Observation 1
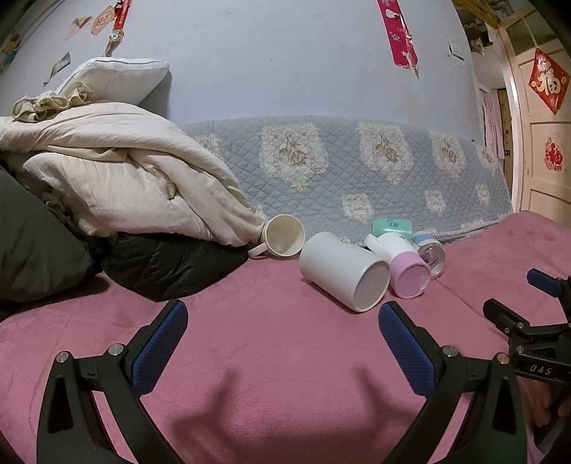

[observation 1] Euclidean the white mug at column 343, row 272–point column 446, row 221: 58 centimetres
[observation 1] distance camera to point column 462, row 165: 64 centimetres
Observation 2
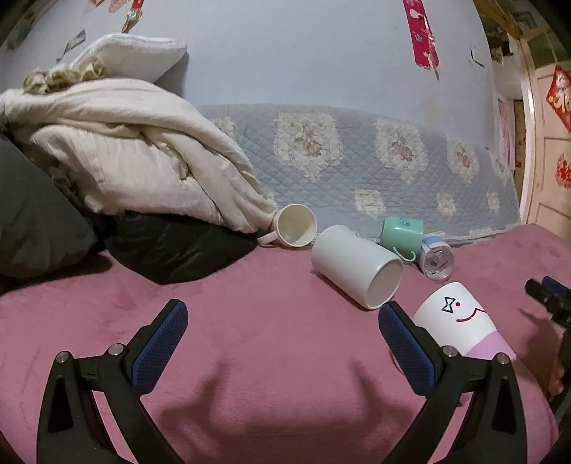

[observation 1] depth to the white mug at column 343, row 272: 27 centimetres
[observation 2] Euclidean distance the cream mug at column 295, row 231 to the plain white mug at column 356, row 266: 21 centimetres
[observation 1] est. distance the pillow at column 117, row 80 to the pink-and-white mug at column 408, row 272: 73 centimetres
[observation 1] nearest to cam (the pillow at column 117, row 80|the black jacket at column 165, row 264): The black jacket
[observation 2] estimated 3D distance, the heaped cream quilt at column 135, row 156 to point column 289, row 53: 62 centimetres
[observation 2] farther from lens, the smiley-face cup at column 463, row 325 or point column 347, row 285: Point column 347, row 285
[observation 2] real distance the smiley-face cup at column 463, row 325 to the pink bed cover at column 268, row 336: 19 centimetres
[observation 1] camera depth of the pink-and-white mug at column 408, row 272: 29 centimetres
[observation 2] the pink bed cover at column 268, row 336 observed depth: 21 centimetres
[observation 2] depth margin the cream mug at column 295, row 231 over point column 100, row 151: 23 centimetres
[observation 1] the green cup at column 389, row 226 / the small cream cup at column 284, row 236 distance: 23 centimetres
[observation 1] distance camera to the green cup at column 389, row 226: 45 centimetres
